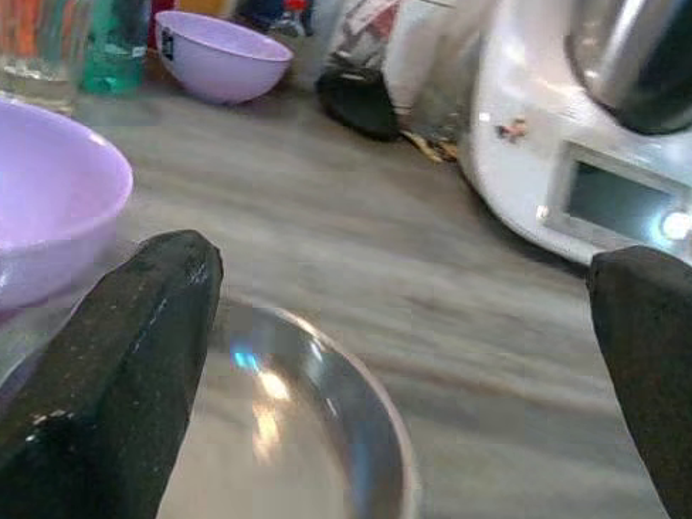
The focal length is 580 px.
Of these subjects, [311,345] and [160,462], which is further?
[311,345]

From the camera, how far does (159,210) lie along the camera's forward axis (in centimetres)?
35.5

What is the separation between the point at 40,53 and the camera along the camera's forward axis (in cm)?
39.1

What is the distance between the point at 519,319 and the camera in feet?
1.26

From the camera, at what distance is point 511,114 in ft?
1.62

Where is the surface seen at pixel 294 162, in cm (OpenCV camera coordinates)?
(-4.5, -8.5, 49.6)

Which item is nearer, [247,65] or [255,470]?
[255,470]

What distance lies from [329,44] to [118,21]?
10.78 inches

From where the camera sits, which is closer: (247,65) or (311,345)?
(311,345)

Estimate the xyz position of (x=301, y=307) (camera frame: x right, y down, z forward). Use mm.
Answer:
(-24, 26, 315)

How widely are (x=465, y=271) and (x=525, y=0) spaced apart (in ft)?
0.92

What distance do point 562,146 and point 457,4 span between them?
0.26 metres

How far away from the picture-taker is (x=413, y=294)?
0.37 metres

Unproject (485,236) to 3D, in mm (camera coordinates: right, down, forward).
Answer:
(121, -21, 497)

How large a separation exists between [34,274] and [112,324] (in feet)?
0.51

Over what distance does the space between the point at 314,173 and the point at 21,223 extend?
0.26 m

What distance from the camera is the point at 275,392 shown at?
9.30 inches

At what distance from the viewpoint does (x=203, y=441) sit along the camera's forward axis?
8.56 inches

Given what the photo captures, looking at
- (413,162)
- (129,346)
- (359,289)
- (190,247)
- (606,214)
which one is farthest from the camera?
(413,162)

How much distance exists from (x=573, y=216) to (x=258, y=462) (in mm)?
360

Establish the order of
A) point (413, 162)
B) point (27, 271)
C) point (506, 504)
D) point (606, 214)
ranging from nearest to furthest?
point (27, 271) → point (506, 504) → point (606, 214) → point (413, 162)

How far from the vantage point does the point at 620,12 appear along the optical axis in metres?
0.49

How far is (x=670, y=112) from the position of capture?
484mm
